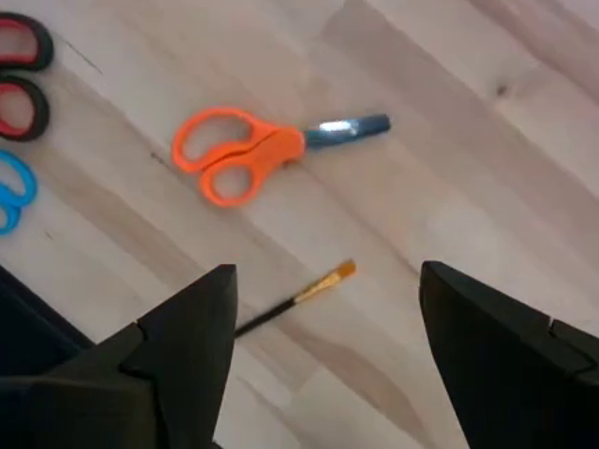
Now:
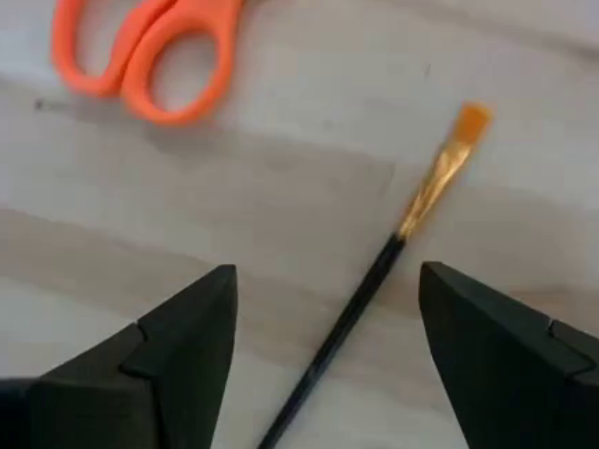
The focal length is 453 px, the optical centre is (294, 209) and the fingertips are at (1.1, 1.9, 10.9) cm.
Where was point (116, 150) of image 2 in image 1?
[184, 197]
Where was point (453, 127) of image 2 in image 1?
[339, 266]
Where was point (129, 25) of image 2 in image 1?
[217, 150]
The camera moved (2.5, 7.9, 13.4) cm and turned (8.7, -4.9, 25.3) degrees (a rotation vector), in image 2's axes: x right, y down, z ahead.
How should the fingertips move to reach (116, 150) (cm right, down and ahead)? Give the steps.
Same point in image 1: (184, 197)
Lens distortion: small
With the camera's turn undone = (184, 197) rotated by (-8.7, 4.9, -25.3) degrees = (242, 303)
Parallax in y = 303 - 150 = 153 px
Pixels from centre = 303 - 209 = 94 px
Depth = (focal length * move down - pixels from centre * move ahead) / parallax = (453 * 7.9 - 94 * 13.4) / 153 = (3578.7 - 1259.6) / 153 = 2319.1 / 153 = 15.2 cm
Right of the camera = (x - centre x) * depth / focal length = (116 - 294) * 15.2 / 453 = -6.0 cm
Down from the camera = (y - centre y) * depth / focal length = (150 - 209) * 15.2 / 453 = -2.0 cm
From the fingertips = (right, down, depth) - fingertips = (-6.0, -2.0, 15.2) - (1.1, 1.9, 10.9) = (-7.1, -3.9, 4.3) cm
Would closing now pinch that exact spot? no
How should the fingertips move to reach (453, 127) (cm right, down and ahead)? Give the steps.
Same point in image 1: (339, 266)
Lens distortion: small
With the camera's turn undone = (339, 266) rotated by (-8.7, 4.9, -25.3) degrees = (416, 302)
Parallax in y = 302 - 127 = 175 px
Pixels from centre = 302 - 209 = 93 px
Depth = (focal length * move down - pixels from centre * move ahead) / parallax = (453 * 7.9 - 93 * 13.4) / 175 = (3578.7 - 1246.2) / 175 = 2332.5 / 175 = 13.3 cm
Right of the camera = (x - centre x) * depth / focal length = (453 - 294) * 13.3 / 453 = 4.7 cm
Down from the camera = (y - centre y) * depth / focal length = (127 - 209) * 13.3 / 453 = -2.4 cm
From the fingertips = (right, down, depth) - fingertips = (4.7, -2.4, 13.3) - (1.1, 1.9, 10.9) = (3.6, -4.3, 2.4) cm
Would closing now pinch that exact spot? no
